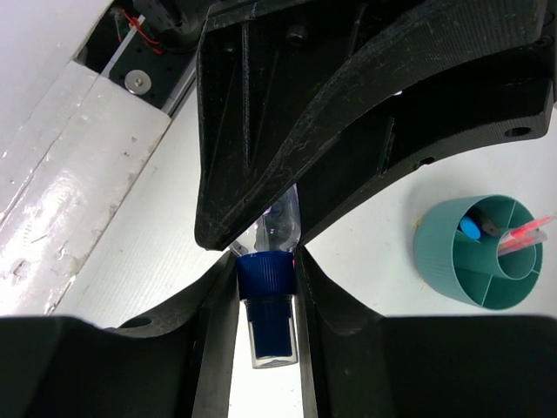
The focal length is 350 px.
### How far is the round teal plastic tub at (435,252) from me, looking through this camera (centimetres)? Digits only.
44.3

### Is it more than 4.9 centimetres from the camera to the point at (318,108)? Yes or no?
Yes.

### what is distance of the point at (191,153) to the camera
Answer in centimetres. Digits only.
43.3

